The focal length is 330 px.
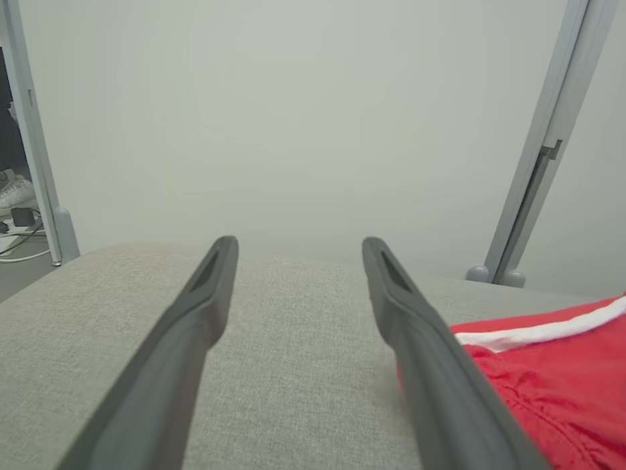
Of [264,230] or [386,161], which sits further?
[264,230]

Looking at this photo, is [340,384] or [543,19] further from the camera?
[543,19]

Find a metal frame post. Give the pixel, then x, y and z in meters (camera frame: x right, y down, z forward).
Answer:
(541, 153), at (0.417, -0.147, 0.588)

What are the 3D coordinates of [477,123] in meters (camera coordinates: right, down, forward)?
(0.291, -0.198, 0.573)

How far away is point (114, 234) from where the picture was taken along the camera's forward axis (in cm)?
82.6

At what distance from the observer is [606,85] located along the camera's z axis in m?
0.514

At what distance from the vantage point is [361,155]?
633mm

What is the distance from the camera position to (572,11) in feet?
1.579

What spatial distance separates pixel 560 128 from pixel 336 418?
61.5 centimetres

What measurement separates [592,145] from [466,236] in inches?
10.24

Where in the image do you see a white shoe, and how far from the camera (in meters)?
(7,196), 1.243 meters

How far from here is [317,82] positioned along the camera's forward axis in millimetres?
588

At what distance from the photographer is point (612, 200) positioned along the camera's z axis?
1.933ft

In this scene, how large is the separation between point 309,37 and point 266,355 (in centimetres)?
53.0

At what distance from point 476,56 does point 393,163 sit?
220 millimetres

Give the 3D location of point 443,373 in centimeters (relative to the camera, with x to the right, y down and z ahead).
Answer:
(2.5, 2.7, 6.4)

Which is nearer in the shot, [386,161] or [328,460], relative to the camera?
[328,460]

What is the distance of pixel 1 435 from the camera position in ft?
0.641

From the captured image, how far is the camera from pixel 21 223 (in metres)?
1.222
